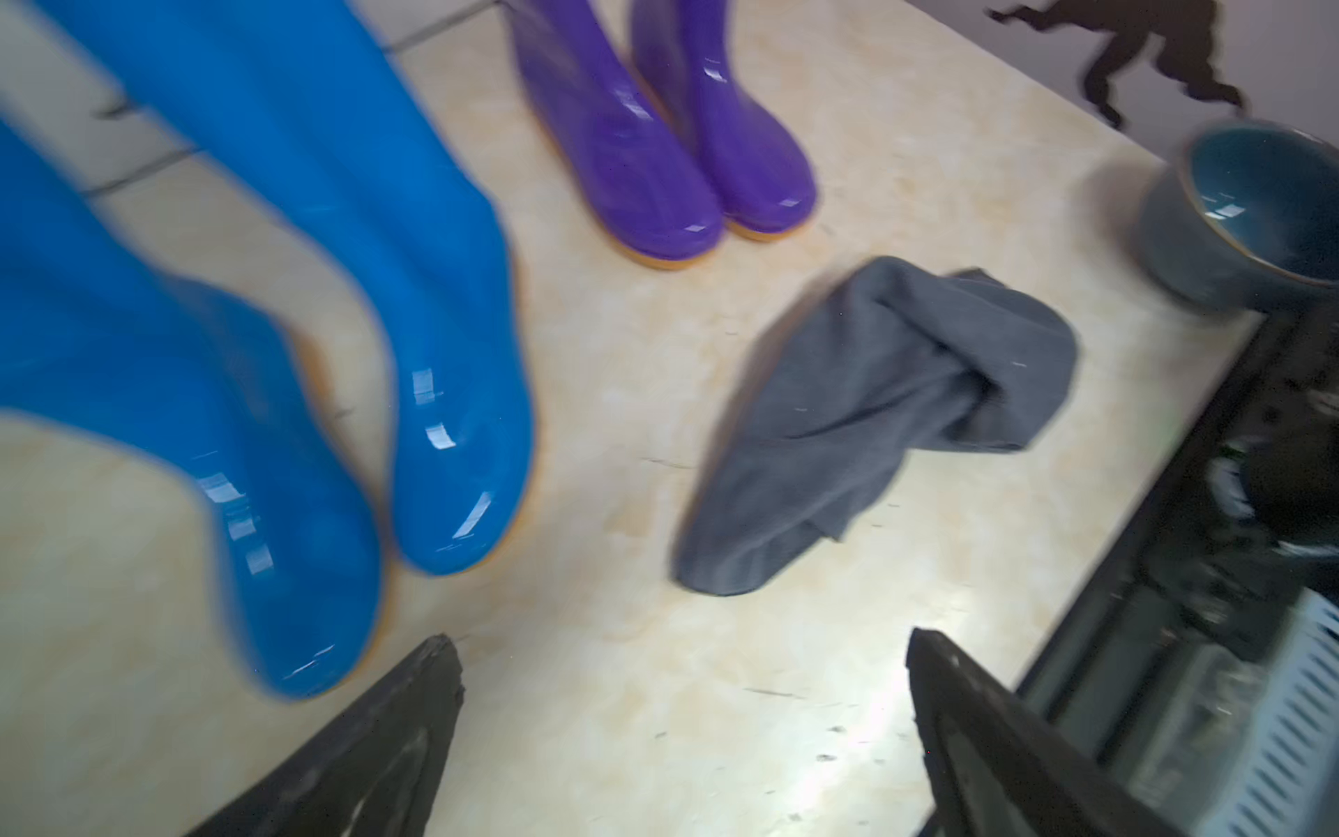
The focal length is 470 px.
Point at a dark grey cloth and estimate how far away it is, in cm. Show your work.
Location: (927, 361)
Endpoints: (706, 481), (1042, 304)
Size in the image = √((1042 − 706)² + (481 − 304)²) = 380 px
True size ≈ 24.4 cm
Depth = focal length × true size ÷ size in the image = 470 × 24.4 ÷ 380 = 30.2 cm
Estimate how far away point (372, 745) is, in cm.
7.4
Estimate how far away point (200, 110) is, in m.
0.161
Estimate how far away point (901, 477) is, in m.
0.313
